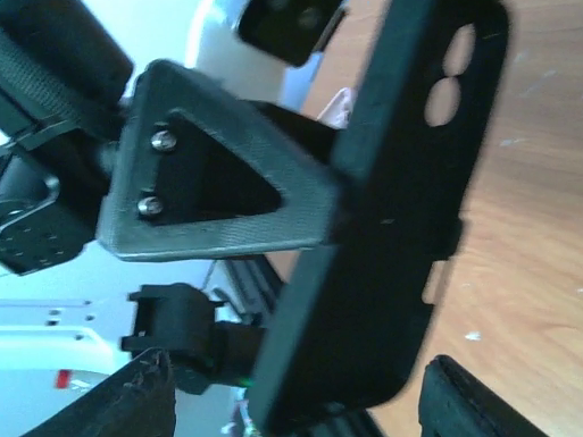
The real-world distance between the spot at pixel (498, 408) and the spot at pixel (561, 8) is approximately 30.6cm.
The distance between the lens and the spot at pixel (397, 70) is 11.0cm.
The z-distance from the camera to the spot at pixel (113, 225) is 14.4cm.
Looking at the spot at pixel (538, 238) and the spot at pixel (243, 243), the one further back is the spot at pixel (538, 238).
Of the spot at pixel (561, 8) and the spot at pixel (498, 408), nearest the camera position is the spot at pixel (498, 408).
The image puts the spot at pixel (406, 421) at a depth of 29.5cm.
